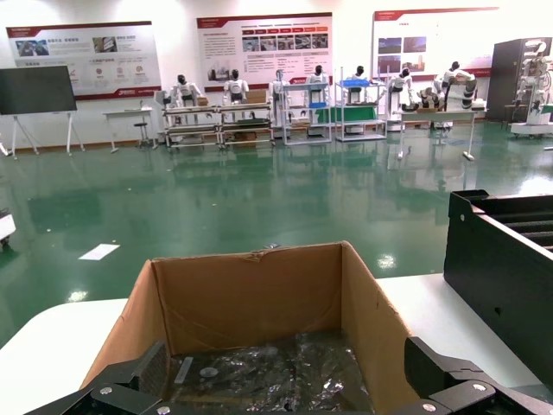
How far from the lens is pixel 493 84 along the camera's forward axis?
21.345 feet

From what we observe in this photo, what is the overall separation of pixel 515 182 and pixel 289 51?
172.59 inches

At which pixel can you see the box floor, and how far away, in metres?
(276, 376), 0.393 metres

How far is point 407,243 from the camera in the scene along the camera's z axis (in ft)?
7.98

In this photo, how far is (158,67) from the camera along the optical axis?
239.92 inches

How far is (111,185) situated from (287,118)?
10.121 ft

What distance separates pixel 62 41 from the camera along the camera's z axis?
5.80 meters

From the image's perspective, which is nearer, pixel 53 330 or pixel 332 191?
pixel 53 330

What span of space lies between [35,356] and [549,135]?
22.965 ft

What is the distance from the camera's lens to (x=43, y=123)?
20.006 ft

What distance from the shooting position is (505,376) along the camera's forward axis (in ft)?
1.33

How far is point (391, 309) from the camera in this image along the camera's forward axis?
28.3cm

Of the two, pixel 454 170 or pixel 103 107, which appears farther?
pixel 103 107

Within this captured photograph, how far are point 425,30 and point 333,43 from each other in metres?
1.74

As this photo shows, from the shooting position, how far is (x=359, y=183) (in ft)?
12.54

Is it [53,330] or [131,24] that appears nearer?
[53,330]

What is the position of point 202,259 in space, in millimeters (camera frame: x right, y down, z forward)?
(-84, 63, 398)

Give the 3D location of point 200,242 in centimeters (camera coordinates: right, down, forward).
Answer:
(-56.8, 28.3, 263.0)
